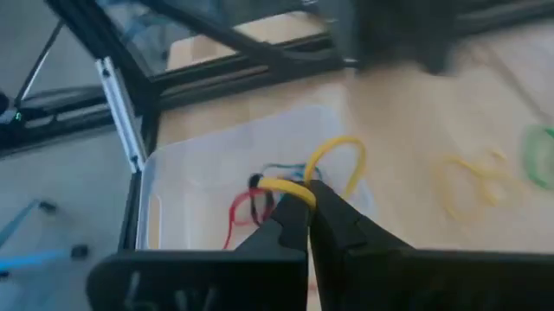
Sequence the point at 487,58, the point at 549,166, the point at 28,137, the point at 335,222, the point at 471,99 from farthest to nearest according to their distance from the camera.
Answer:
1. the point at 28,137
2. the point at 487,58
3. the point at 471,99
4. the point at 549,166
5. the point at 335,222

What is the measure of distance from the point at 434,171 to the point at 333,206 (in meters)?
0.271

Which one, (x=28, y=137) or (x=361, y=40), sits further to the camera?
(x=28, y=137)

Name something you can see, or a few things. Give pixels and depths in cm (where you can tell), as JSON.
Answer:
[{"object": "yellow band", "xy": [333, 160]}, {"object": "bin", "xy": [195, 155], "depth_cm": 37.7}]

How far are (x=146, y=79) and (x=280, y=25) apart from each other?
0.261 m

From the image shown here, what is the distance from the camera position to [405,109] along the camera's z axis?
35.9 centimetres

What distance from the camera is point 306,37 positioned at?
0.443 meters

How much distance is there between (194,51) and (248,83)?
16.4 cm

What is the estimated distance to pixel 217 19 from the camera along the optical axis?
1.117ft

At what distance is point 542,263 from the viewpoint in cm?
3.4

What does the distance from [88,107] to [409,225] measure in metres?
0.495

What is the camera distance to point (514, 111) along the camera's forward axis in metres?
0.329

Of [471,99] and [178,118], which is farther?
[178,118]

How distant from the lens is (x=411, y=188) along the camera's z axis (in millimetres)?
299

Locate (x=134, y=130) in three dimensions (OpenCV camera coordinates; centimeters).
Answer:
(-18.8, -3.2, 37.4)

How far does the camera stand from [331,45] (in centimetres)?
42.7

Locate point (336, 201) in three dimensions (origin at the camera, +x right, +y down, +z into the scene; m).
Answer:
(0.019, 0.015, 0.088)

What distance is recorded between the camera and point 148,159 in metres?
0.387
